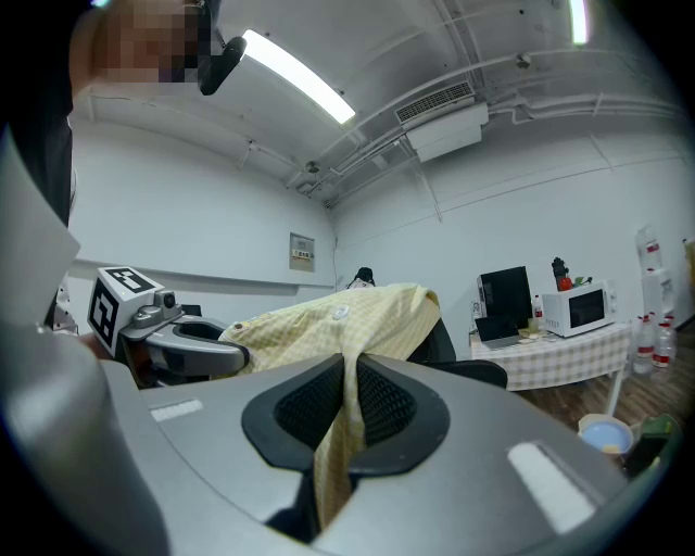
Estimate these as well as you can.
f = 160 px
Operator: The surface at <436, 204> — depth?
Robot: About 1.90 m.
Operator: Measure how far the surface at <436, 204> and the surface at <218, 228> are from each other.
Robot: About 2.67 m.
Operator: Which object lies further away from the lens, the surface at <314, 258> or the surface at <388, 133>?
Robot: The surface at <314, 258>.
Operator: What's the distance to the surface at <218, 228> from the camera position?
Robot: About 1.56 m.
Operator: Which of these is closer to the viewer: the surface at <325, 266> or the surface at <270, 128>?
Robot: The surface at <270, 128>.
Operator: How much is the distance from the surface at <388, 133> to the surface at <314, 258>?
Robot: About 2.10 m.
Operator: In this picture, how far from the camera is the surface at <405, 141>?
Robot: About 1.84 m.
